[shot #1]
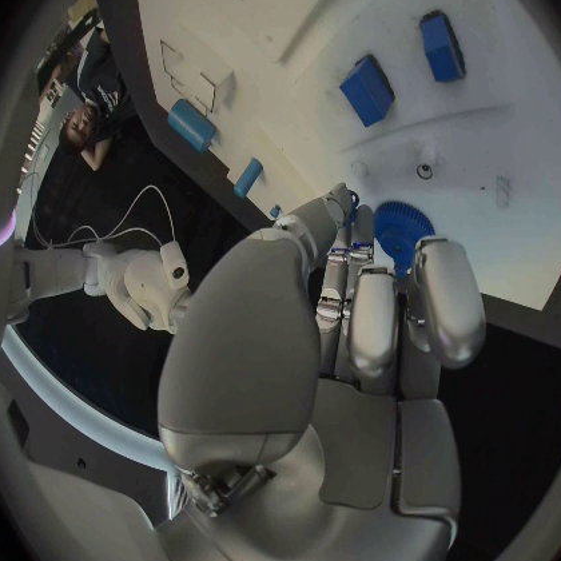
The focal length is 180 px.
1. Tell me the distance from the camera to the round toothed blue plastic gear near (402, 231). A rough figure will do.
The depth is 13 centimetres.
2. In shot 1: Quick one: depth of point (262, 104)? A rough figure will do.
I'd say 13 centimetres.
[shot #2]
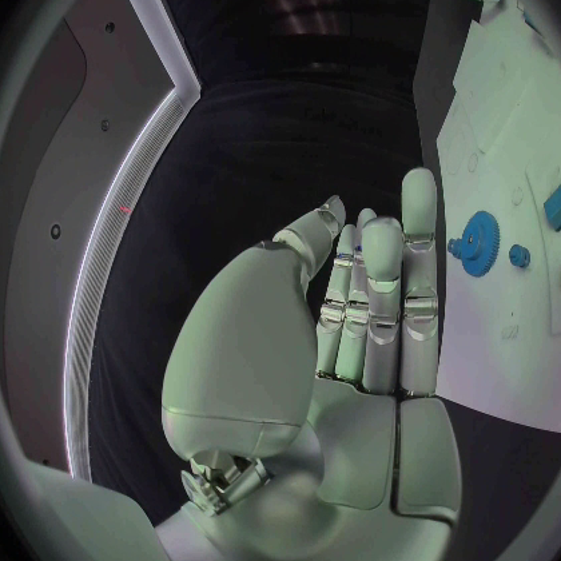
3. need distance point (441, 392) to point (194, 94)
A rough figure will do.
I get 214 centimetres.
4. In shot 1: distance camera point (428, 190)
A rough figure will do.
Maybe 9 centimetres.
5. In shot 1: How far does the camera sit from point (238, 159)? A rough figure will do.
The depth is 22 centimetres.
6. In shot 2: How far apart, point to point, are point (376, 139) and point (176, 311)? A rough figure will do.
Best guess: 115 centimetres.
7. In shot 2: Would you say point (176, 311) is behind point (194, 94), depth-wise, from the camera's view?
No
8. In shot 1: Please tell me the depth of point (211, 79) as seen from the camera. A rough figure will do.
I'd say 11 centimetres.
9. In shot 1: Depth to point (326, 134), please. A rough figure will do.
About 11 centimetres from the camera.
